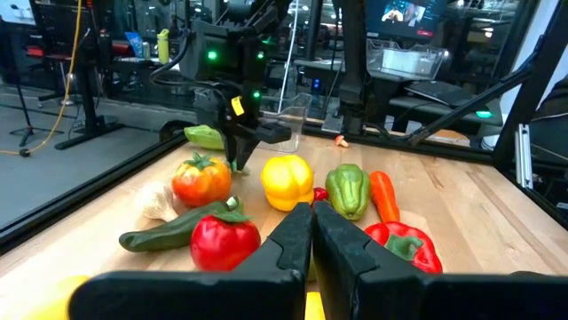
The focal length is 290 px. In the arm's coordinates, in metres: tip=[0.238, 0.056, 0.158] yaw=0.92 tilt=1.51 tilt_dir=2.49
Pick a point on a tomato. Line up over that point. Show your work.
Tomato: at (201, 177)
Where the gripper would land: below the image
Offset right in the image ≈ -0.116 m
Offset up in the image ≈ 0.256 m
Image right, in the arm's axes = (cos(yaw), sin(yaw)) = (cos(0.92), sin(0.92)) = (0.606, 0.796)
Image up, in the arm's axes = (-sin(yaw), cos(yaw)) = (-0.796, 0.606)
Move = offset right × image right + offset up × image up = -0.116 × (0.606, 0.796) + 0.256 × (-0.796, 0.606) = (-0.274, 0.063) m
New position = tip + move = (0.238, 0.056) + (-0.274, 0.063) = (-0.036, 0.119) m
Distance to move = √((-0.274)² + 0.063²) = 0.281 m
Lined up to begin with (within 0.02 m)? 0.281 ≥ 0.02, so no
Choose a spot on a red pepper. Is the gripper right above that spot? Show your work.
Red pepper: at (401, 238)
Where the gripper would land: below the image
Offset right in the image ≈ 0.107 m
Offset up in the image ≈ 0.124 m
Image right, in the arm's axes = (cos(yaw), sin(yaw)) = (cos(0.92), sin(0.92)) = (0.606, 0.796)
Image up, in the arm's axes = (-sin(yaw), cos(yaw)) = (-0.796, 0.606)
Move = offset right × image right + offset up × image up = 0.107 × (0.606, 0.796) + 0.124 × (-0.796, 0.606) = (-0.034, 0.160) m
New position = tip + move = (0.238, 0.056) + (-0.034, 0.160) = (0.204, 0.216) m
Distance to move = √((-0.034)² + 0.160²) = 0.164 m
Lined up (within 0.02 m)? 0.164 ≥ 0.02, so no
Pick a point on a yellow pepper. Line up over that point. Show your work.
Yellow pepper: at (287, 176)
Where the gripper would land: below the image
Offset right in the image ≈ 0.000 m
Offset up in the image ≈ 0.272 m
Image right, in the arm's axes = (cos(yaw), sin(yaw)) = (cos(0.92), sin(0.92)) = (0.606, 0.796)
Image up, in the arm's axes = (-sin(yaw), cos(yaw)) = (-0.796, 0.606)
Move = offset right × image right + offset up × image up = 0.000 × (0.606, 0.796) + 0.272 × (-0.796, 0.606) = (-0.217, 0.165) m
New position = tip + move = (0.238, 0.056) + (-0.217, 0.165) = (0.021, 0.221) m
Distance to move = √((-0.217)² + 0.165²) = 0.273 m
Lined up to begin with (within 0.02 m)? 0.273 ≥ 0.02, so no
